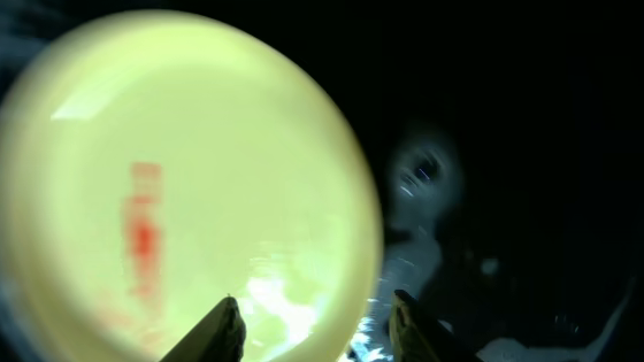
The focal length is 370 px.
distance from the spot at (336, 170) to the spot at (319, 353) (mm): 85
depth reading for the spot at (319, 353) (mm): 170
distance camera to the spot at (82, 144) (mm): 179
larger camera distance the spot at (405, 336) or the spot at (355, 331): spot at (355, 331)
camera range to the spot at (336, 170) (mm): 160
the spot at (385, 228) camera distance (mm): 161
